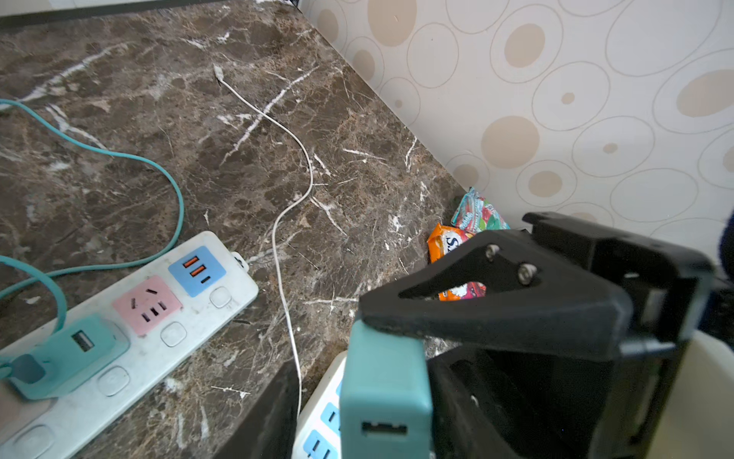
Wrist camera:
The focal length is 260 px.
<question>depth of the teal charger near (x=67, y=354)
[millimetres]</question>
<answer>roughly 151 mm</answer>
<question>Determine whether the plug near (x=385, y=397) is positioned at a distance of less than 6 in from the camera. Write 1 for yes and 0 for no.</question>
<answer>1</answer>
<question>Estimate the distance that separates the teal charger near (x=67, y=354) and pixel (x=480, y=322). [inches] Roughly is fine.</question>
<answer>roughly 9 in</answer>
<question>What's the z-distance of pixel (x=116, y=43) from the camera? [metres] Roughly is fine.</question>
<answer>roughly 0.31 m</answer>
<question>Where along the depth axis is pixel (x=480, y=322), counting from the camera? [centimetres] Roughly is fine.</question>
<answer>roughly 8 cm</answer>
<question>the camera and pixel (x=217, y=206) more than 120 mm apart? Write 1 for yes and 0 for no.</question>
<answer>1</answer>
